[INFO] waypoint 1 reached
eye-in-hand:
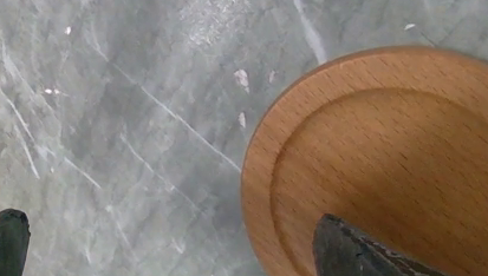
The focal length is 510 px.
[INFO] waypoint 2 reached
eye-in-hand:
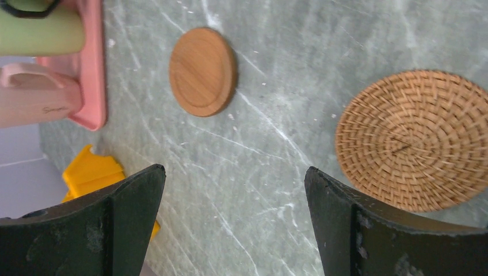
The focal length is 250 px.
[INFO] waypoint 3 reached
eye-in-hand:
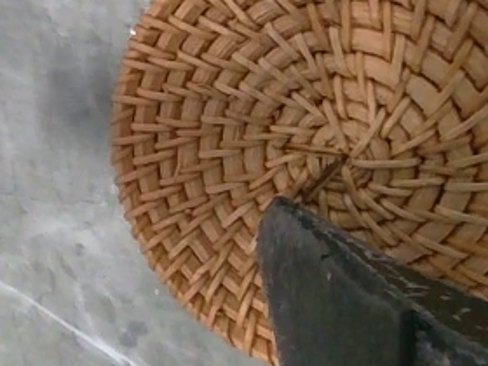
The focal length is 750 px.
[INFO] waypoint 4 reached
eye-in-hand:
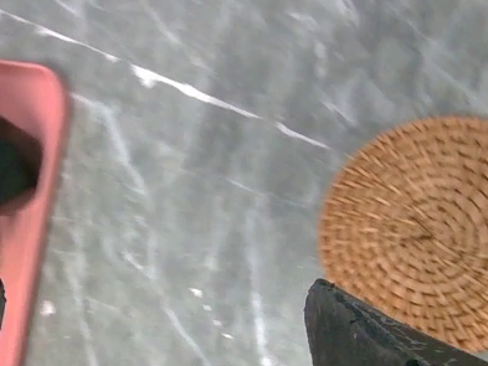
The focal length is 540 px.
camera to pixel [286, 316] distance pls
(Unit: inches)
10.5 inches

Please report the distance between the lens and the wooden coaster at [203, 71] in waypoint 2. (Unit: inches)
10.0 inches

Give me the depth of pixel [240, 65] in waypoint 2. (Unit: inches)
9.3 inches

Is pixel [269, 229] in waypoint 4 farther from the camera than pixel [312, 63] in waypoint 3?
yes

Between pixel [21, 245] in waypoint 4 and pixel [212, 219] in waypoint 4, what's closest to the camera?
pixel [212, 219] in waypoint 4

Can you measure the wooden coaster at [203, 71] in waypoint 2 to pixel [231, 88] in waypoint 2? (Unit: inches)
1.5 inches

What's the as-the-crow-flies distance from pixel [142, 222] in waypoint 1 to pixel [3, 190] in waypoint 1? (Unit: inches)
3.0 inches

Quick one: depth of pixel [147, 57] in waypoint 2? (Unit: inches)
12.1 inches

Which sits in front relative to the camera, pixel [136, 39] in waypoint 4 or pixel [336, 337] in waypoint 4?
pixel [336, 337] in waypoint 4

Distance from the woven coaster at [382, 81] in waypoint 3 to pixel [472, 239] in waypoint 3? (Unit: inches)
1.3 inches

